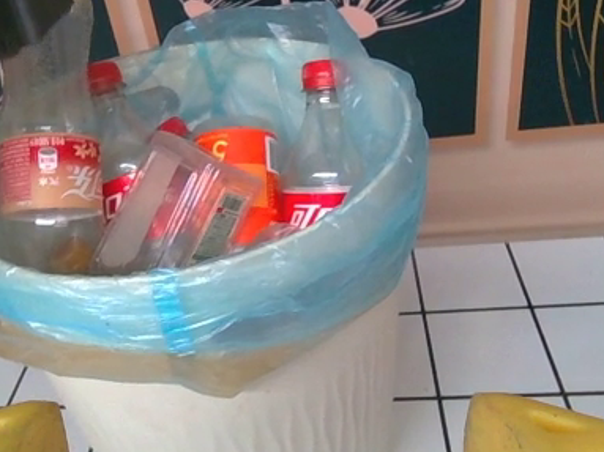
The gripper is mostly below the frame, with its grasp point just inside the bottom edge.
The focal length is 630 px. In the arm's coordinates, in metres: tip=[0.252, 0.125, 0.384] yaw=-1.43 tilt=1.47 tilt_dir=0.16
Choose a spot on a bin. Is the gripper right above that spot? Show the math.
Bin: pixel (235, 449)
Going straight down, the gripper lands: below the picture
Gap right in the picture ≈ -0.046 m
Gap up in the picture ≈ 0.148 m
Picture right, in the arm's axes = (cos(yaw), sin(yaw)) = (cos(-1.43), sin(-1.43)) = (0.140, -0.990)
Picture up, in the arm's axes = (-sin(yaw), cos(yaw)) = (0.990, 0.140)
Move = gap right * picture right + gap up * picture up = -0.046 * (0.140, -0.990) + 0.148 * (0.990, 0.140) = (0.140, 0.066) m
New position = tip + move = (0.252, 0.125) + (0.140, 0.066) = (0.392, 0.191) m
Length of the move = sqrt(0.140^2 + 0.066^2) = 0.155 m
Lined up (within 0.02 m)? 0.155 >= 0.02, so no
